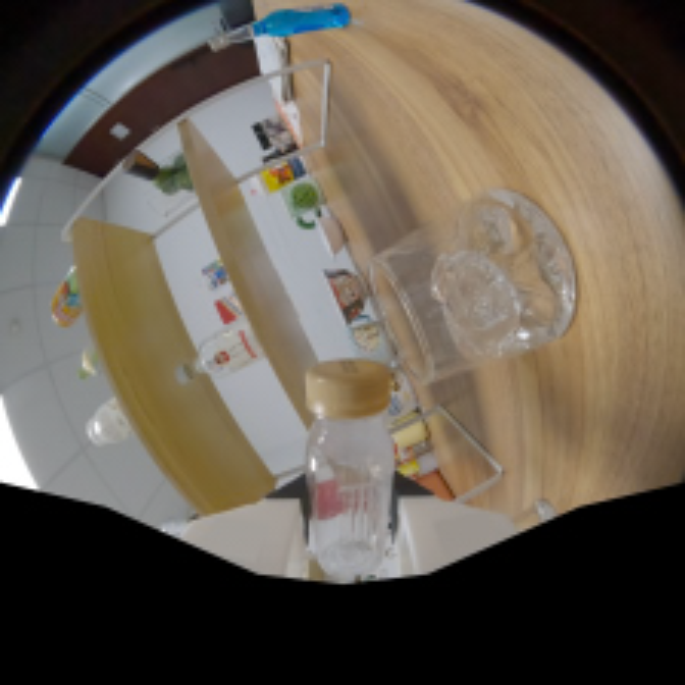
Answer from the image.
closer one (pixel [166, 325], pixel [423, 218])	pixel [423, 218]
pixel [172, 469] to pixel [475, 423] dist (inches)	13.7
pixel [515, 249] depth from viewpoint (inches)	3.2
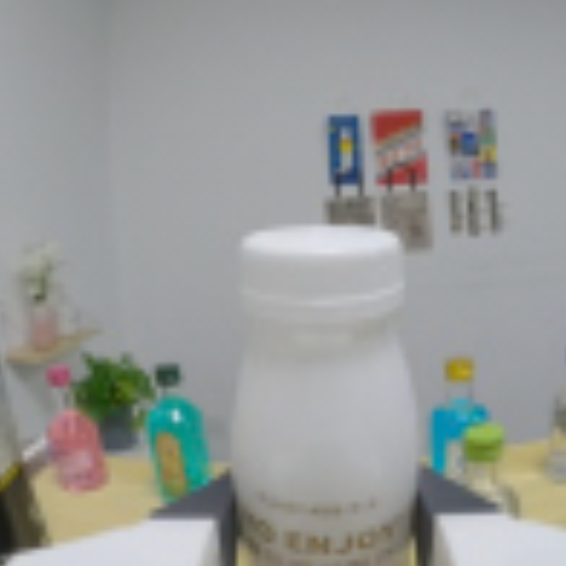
closer one (pixel [268, 424], the pink bottle near [54, 447])	pixel [268, 424]
the yellow table near [540, 505] to the white milk-like bottle near [326, 418] dist (inches)	10.6
the white milk-like bottle near [326, 418] depth from viewpoint (inches)	3.7
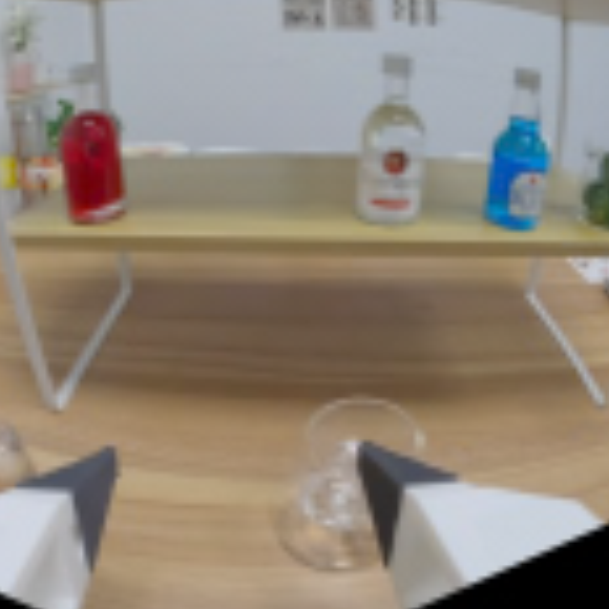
closer one (the two-tier shelf near [322, 217], the wooden table near [217, 364])	two-tier shelf
pixel [548, 49] to the red bottle near [91, 165] dist (inches)	92.6
the blue bottle near [517, 170] depth from viewpoint (inches)	9.9
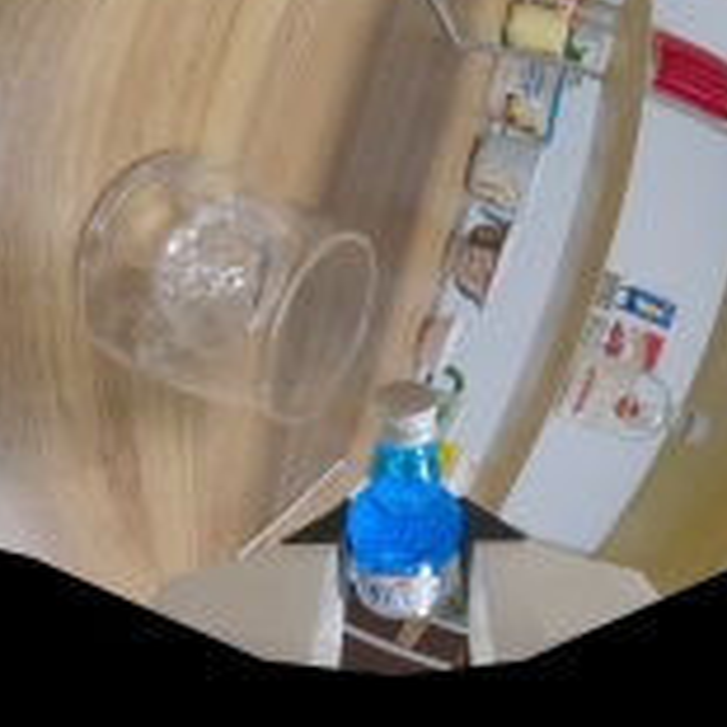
closer one (the red label near [626, 386], pixel [710, 401])	red label near [626, 386]
the red label near [626, 386] to pixel [452, 166] dist (inches)	14.9
pixel [405, 138] depth from viewpoint (inches)	11.7
